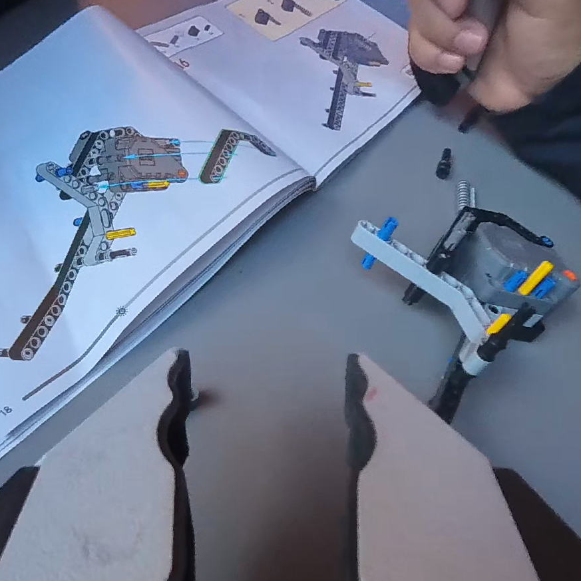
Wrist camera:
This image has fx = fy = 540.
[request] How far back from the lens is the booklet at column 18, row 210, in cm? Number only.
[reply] 21.1
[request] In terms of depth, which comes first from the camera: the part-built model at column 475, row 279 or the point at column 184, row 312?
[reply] point at column 184, row 312
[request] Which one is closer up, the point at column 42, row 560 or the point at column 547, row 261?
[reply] point at column 42, row 560
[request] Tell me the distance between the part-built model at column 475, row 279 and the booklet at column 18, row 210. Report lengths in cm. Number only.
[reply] 18.9
